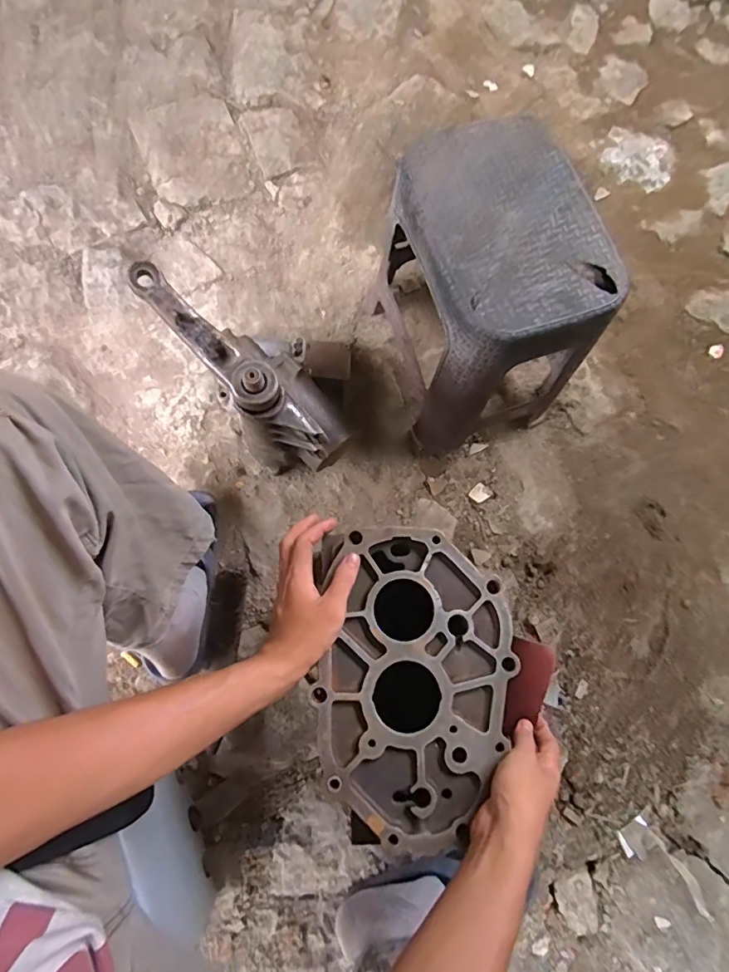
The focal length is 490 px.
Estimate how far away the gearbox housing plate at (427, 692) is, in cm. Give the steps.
Edge pixels: (425, 530), (411, 856)
Actual size ≈ 30.3 cm
Size in the image = sqrt((425 - 411)^2 + (856 - 530)^2) = 326 px
Depth = focal length * actual size / size in the image = 490 * 30.3 / 326 = 45.5 cm
